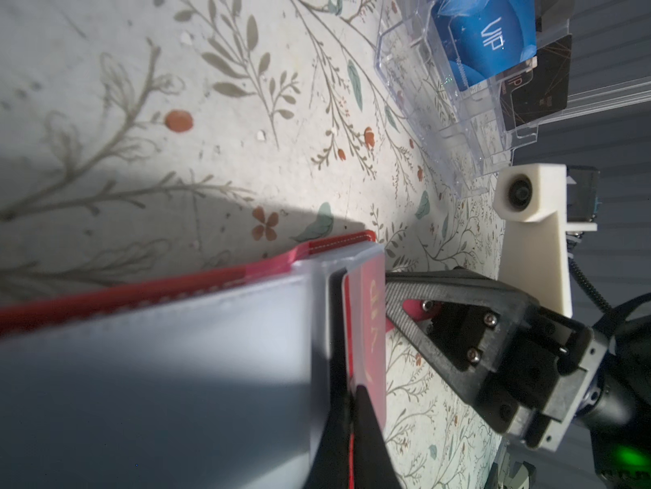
Of the two upright gridlines in a rule-of-thirds overlay, which one, left or right, is more distant from the blue VIP card at (486, 29)?
left
Would cropping away the left half of this picture keep the blue VIP card at (486, 29) in view?
yes
